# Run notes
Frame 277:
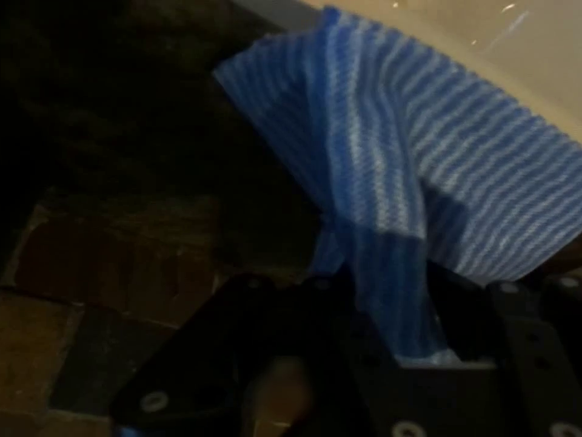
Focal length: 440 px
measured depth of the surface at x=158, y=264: 0.246 m
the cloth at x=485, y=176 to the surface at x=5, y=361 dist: 0.210 m
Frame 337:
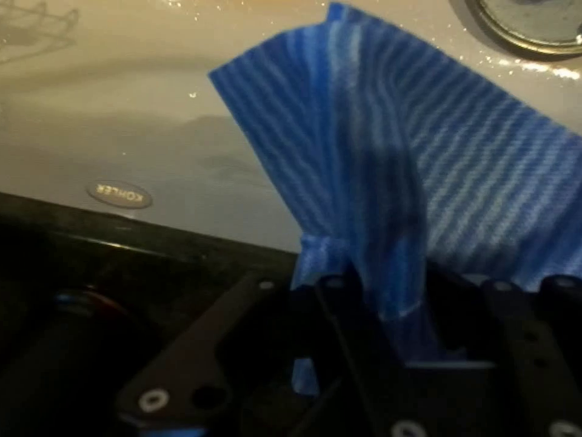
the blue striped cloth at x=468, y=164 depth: 0.153 m
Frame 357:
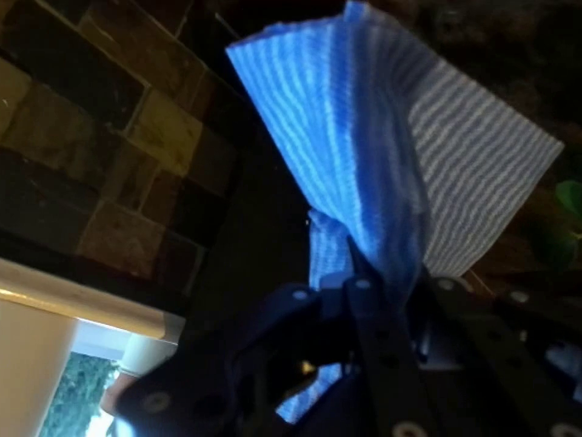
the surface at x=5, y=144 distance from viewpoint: 0.266 m
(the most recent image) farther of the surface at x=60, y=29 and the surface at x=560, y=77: the surface at x=560, y=77
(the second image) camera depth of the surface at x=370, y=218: 0.133 m
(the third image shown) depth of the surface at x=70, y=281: 0.267 m
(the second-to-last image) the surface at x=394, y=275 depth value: 0.133 m
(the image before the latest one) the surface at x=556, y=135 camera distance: 0.154 m
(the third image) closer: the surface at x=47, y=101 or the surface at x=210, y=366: the surface at x=210, y=366
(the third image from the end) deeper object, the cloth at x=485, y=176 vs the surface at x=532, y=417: the cloth at x=485, y=176
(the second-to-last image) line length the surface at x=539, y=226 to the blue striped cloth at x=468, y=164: 0.034 m
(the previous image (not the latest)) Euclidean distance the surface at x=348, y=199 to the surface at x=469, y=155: 0.051 m
